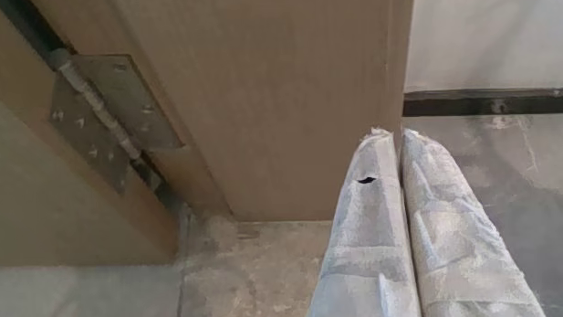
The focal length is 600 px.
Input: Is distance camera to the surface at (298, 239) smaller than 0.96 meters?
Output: Yes.
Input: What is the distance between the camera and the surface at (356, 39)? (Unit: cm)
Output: 41.2 centimeters.
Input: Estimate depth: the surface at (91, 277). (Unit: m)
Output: 0.726 meters.
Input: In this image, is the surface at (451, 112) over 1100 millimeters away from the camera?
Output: No.
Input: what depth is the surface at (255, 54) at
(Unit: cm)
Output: 43.3 centimeters.
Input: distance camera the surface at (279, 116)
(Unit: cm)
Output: 51.0 centimeters.
